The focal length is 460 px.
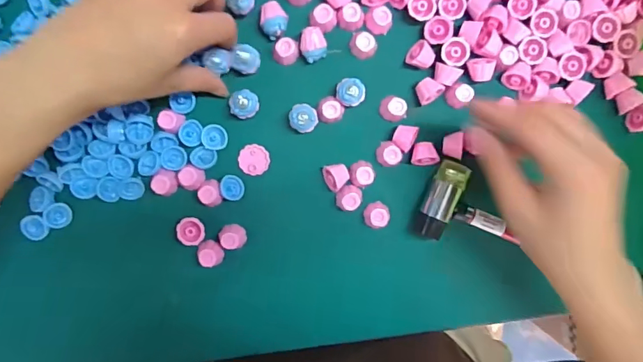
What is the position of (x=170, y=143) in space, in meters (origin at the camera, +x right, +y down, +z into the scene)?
(-0.115, -0.029, 0.354)

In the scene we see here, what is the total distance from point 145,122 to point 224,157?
0.208ft

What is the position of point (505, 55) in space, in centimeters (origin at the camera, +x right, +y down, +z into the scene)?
(13.9, -9.5, 35.0)

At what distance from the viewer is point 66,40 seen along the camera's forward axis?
25.8 centimetres

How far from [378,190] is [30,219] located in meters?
0.269

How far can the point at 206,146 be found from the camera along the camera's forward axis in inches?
13.99

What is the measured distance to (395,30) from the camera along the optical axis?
0.356 meters

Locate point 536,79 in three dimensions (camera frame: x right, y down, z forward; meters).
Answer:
(0.161, -0.076, 0.347)

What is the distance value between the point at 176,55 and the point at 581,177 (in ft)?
0.809

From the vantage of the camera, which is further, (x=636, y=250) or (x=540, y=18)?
(x=636, y=250)

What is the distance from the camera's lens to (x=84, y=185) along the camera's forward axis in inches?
13.97

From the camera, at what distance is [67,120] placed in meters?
0.261

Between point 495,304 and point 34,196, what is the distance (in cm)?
36.6

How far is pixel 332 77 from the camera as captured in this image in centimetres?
36.1

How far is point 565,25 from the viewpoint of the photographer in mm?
348

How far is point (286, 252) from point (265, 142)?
90mm

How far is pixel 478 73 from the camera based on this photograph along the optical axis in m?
0.351

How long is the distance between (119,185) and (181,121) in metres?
0.069

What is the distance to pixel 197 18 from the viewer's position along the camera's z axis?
29.1cm

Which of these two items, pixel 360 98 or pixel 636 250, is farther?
pixel 636 250
